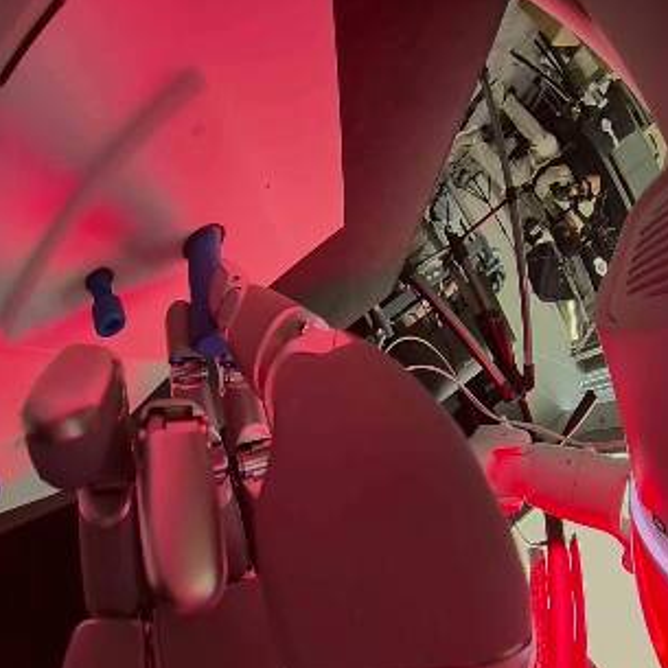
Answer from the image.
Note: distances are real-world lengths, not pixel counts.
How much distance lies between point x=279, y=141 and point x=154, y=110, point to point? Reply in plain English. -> 6.0 centimetres or so.
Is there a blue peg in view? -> yes
